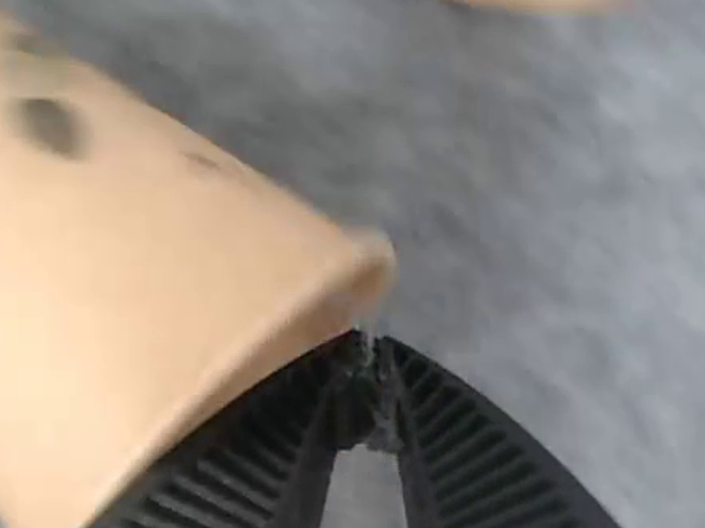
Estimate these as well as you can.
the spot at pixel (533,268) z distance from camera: 0.173 m
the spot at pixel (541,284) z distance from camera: 0.173 m
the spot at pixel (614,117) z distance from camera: 0.174 m
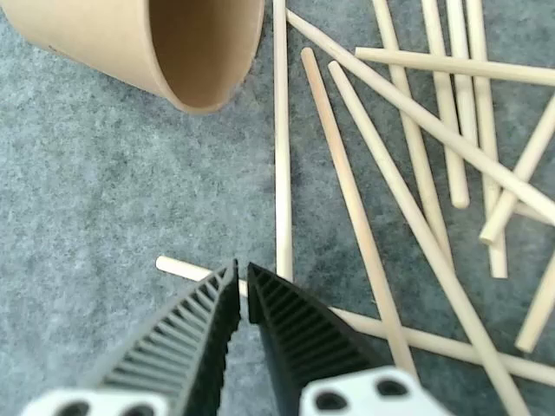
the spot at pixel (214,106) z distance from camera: 0.147 m
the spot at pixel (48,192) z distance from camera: 0.167 m
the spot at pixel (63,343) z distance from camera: 0.156 m
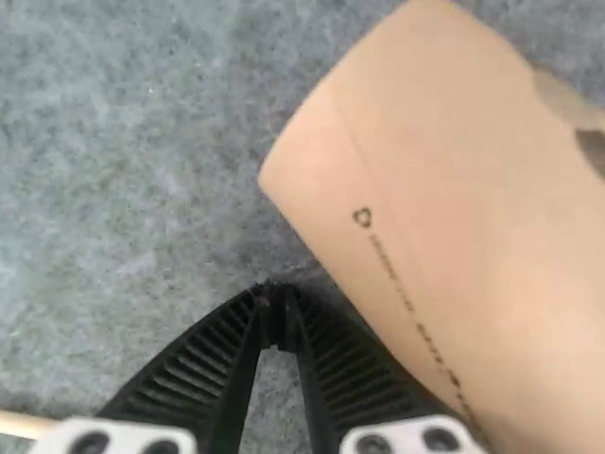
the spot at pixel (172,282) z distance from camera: 0.125 m
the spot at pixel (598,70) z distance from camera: 0.119 m
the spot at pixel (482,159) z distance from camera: 0.075 m
